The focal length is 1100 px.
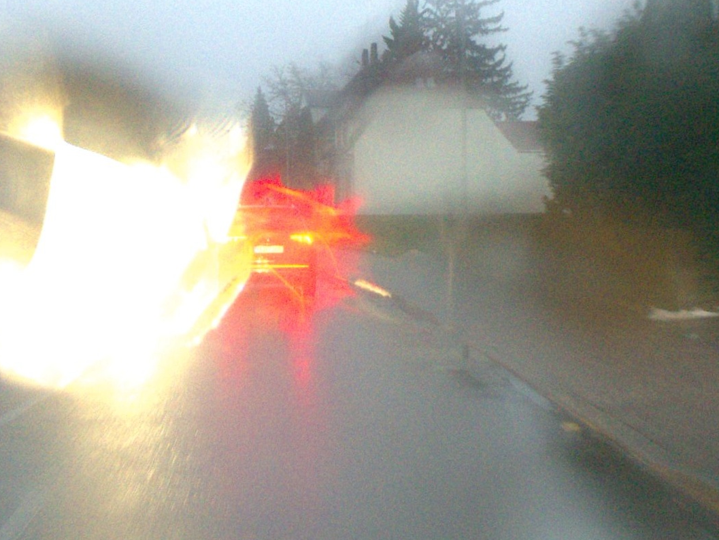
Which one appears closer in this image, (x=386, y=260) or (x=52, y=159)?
(x=386, y=260)

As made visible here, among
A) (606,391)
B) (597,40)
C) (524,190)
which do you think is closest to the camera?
(606,391)

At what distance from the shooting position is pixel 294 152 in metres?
63.4

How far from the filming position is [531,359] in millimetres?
11481

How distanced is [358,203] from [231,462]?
55.0 m

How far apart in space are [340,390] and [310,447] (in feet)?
7.17

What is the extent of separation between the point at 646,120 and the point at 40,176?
5717cm

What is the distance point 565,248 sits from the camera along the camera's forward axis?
18356mm

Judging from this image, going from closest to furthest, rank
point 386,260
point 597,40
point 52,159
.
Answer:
point 597,40
point 386,260
point 52,159

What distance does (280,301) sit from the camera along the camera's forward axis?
19115 millimetres

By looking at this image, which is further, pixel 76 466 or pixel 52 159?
pixel 52 159

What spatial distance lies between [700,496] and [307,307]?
13383mm

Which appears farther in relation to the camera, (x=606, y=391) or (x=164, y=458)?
(x=606, y=391)

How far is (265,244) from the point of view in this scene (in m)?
19.1

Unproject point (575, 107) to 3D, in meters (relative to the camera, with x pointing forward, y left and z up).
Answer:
(16.64, -3.27, 2.35)

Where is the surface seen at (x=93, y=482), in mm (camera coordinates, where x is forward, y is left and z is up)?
(6756, 1625, -1233)

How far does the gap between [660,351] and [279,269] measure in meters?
8.96

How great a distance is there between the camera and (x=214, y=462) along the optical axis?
7079 millimetres

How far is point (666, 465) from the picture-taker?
6.77m

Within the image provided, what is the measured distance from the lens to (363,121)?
63.4 m

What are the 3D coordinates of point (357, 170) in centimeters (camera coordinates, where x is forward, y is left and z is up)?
(6186, 11, 534)

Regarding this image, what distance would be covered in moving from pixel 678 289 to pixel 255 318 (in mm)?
7487

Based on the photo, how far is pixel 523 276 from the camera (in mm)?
21425
